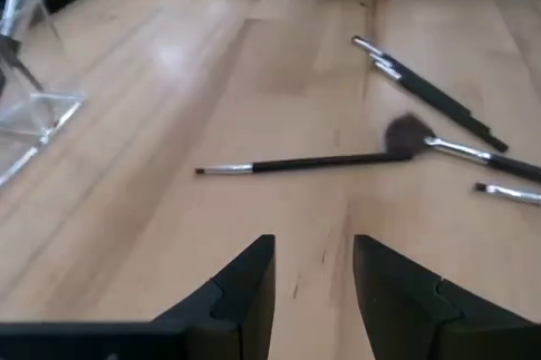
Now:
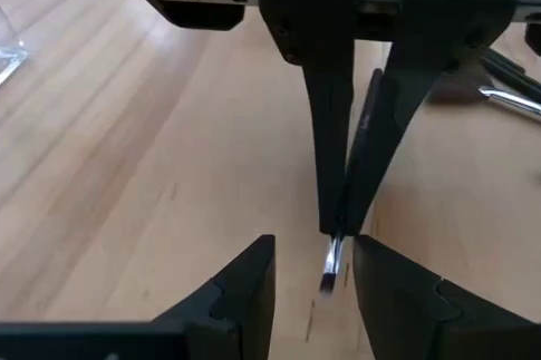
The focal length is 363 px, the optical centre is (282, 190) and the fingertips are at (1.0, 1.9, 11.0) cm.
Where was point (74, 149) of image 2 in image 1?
[122, 175]
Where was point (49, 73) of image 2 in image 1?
[102, 113]
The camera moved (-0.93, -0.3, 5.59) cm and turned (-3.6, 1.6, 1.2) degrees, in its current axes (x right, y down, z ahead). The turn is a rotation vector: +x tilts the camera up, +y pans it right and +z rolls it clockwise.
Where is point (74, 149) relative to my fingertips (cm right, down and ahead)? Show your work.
In image 1: (122, 175)
Lens distortion: small
Corrected for the turn = (122, 175) rotated by (3.6, -1.6, -1.2) degrees = (108, 155)
Shift in x = 108 - 74 = 34 px
Pixels from centre = 108 - 282 = -174 px
Depth = (focal length × move right - pixels from centre × move ahead) / shift = (363 × (-0.93) - (-174) × 5.59) / 34 = (-337.59 - (-972.66)) / 34 = 635.07 / 34 = 18.7 cm
Right of the camera ≈ -10.9 cm
Down from the camera ≈ -2.1 cm
From the fingertips = (right, down, depth) - fingertips = (-10.9, -2.1, 18.7) - (1.0, 1.9, 11.0) = (-11.9, -4.0, 7.7) cm
Would the fingertips close on that exact spot? no
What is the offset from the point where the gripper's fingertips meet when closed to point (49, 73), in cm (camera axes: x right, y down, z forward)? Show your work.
In image 1: (102, 113)
Lens distortion: small
Corrected for the turn = (102, 113) rotated by (3.6, -1.6, -1.2) degrees = (84, 92)
Shift in x = 84 - 49 = 35 px
Pixels from centre = 84 - 282 = -198 px
Depth = (focal length × move right - pixels from centre × move ahead) / shift = (363 × (-0.93) - (-198) × 5.59) / 35 = (-337.59 - (-1106.82)) / 35 = 769.23 / 35 = 22.0 cm
Right of the camera ≈ -14.3 cm
Down from the camera ≈ -7.3 cm
From the fingertips = (right, down, depth) - fingertips = (-14.3, -7.3, 22.0) - (1.0, 1.9, 11.0) = (-15.3, -9.2, 11.0) cm
Would the fingertips close on that exact spot? no
